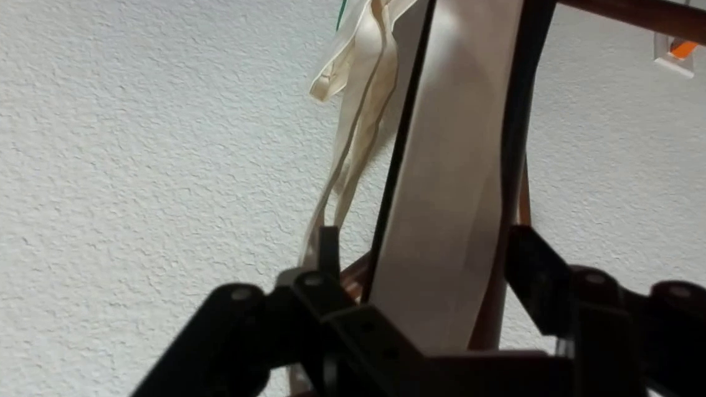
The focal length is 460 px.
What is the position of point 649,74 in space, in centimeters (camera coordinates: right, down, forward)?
(46.0, -19.2, 72.6)

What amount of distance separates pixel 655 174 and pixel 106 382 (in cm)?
68.9

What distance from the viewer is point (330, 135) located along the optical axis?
535mm

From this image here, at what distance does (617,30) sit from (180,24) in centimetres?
67.6

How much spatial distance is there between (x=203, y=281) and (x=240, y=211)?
3.14 inches

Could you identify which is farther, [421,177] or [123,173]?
[123,173]

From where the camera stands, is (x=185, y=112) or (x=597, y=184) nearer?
(x=185, y=112)

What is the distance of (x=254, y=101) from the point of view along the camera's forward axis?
0.527 meters

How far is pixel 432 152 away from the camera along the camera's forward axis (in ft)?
0.507

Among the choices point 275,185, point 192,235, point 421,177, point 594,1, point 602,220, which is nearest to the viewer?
point 421,177

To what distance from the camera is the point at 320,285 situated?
12.0 cm

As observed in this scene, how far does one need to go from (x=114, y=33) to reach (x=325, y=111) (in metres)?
0.255

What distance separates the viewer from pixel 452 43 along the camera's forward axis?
0.514 feet

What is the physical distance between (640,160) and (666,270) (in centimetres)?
16.0

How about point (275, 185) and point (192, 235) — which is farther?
point (275, 185)

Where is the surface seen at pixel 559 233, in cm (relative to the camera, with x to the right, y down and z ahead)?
(24.4, 4.2, 54.6)

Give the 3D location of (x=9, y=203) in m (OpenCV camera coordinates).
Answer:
(-0.311, 0.005, 0.406)

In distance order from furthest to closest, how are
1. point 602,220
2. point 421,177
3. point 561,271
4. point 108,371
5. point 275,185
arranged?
point 602,220 → point 275,185 → point 108,371 → point 421,177 → point 561,271

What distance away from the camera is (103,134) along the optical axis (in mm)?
460

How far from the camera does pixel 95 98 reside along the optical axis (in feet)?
1.563

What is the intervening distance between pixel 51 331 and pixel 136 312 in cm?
6.4

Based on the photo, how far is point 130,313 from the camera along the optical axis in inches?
15.49

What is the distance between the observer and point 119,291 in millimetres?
399
